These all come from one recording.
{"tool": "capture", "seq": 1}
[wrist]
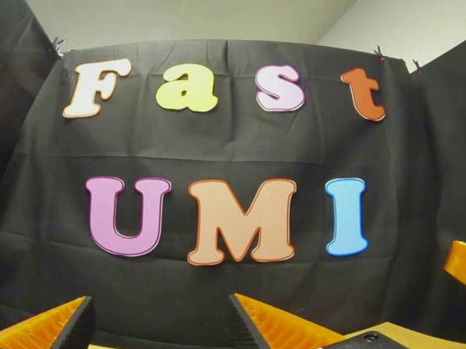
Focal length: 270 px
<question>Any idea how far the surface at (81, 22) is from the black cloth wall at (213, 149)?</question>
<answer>93.8 inches</answer>
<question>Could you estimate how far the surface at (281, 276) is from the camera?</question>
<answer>30.7 inches</answer>
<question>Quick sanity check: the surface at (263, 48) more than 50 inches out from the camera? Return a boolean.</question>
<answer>false</answer>
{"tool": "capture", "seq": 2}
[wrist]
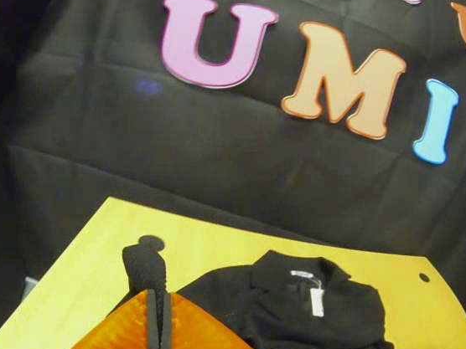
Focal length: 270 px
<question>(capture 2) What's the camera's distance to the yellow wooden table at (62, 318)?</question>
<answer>9.5 inches</answer>
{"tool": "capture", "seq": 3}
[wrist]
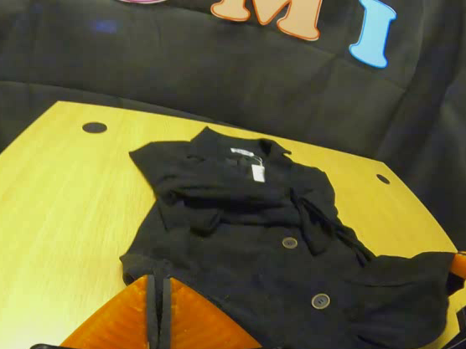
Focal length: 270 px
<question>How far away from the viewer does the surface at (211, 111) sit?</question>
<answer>33.0 inches</answer>
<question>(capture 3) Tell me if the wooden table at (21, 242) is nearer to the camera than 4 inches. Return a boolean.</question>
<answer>false</answer>
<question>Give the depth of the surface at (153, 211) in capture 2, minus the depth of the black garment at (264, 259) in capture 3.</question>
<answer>10.8 inches</answer>
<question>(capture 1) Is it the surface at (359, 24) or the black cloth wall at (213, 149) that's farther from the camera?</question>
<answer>the surface at (359, 24)</answer>
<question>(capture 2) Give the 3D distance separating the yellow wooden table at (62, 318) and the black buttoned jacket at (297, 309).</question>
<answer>13.8 inches</answer>
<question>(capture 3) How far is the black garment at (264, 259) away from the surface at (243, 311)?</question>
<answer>3.3 inches</answer>
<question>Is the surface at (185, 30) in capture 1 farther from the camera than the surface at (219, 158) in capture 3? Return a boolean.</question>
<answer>true</answer>
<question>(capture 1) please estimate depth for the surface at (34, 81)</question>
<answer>33.9 inches</answer>
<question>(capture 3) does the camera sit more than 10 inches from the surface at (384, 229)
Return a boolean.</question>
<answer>true</answer>
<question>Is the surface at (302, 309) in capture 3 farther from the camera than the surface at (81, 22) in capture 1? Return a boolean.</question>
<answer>false</answer>
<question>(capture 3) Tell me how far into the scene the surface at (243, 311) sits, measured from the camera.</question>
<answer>9.4 inches</answer>
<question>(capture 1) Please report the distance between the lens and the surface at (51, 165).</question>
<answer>33.9 inches</answer>
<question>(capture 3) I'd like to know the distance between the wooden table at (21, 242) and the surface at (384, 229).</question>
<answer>23.8 inches</answer>
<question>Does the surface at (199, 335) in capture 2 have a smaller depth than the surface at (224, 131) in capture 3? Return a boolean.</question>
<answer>true</answer>
